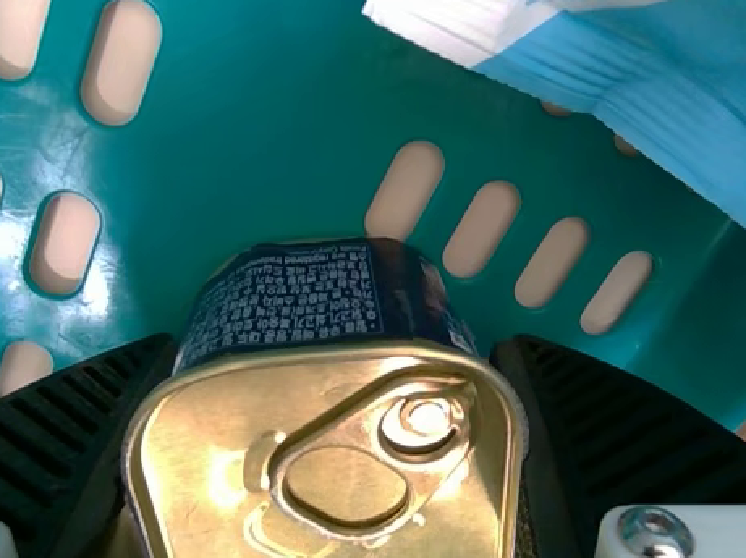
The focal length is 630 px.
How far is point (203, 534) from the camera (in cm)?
9.4
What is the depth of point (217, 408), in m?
0.09
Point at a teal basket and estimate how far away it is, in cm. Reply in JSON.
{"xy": [266, 135], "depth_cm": 11.7}
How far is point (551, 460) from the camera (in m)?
0.09
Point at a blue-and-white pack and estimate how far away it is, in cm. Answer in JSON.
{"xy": [733, 42], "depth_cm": 8.0}
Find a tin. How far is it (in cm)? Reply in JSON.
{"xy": [324, 476], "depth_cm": 9.3}
